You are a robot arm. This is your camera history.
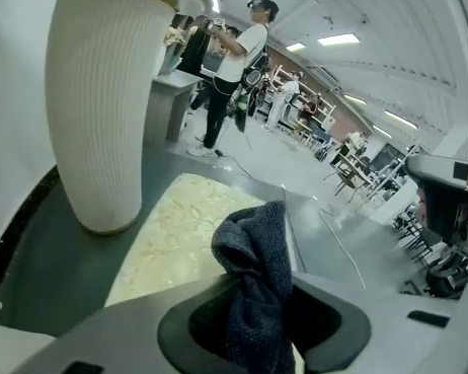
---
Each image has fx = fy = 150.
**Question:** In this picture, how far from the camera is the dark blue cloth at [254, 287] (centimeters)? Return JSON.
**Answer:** {"answer_cm": 6.8}

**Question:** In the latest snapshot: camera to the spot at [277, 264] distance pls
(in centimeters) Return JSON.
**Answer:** {"answer_cm": 6.5}

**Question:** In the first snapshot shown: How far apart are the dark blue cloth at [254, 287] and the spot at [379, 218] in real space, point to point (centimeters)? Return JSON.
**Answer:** {"answer_cm": 319.3}

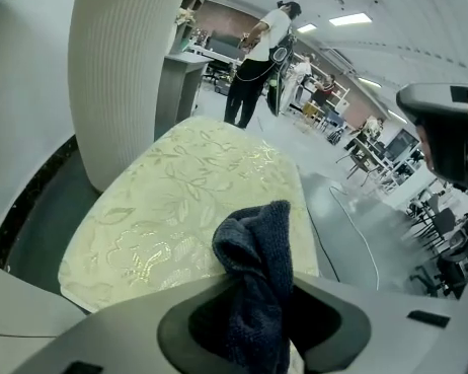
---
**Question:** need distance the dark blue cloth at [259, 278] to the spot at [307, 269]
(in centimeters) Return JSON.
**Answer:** {"answer_cm": 9.6}

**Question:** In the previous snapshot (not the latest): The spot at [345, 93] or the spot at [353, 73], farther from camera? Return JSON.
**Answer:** {"answer": "spot at [345, 93]"}

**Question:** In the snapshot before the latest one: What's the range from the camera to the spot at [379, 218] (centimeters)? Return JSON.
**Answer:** {"answer_cm": 194.3}

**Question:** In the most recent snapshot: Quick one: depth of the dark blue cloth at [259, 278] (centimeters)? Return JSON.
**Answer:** {"answer_cm": 7.5}

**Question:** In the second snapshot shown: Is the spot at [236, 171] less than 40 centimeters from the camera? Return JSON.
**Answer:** {"answer": true}

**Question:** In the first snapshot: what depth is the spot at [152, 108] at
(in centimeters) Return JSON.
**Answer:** {"answer_cm": 91.9}

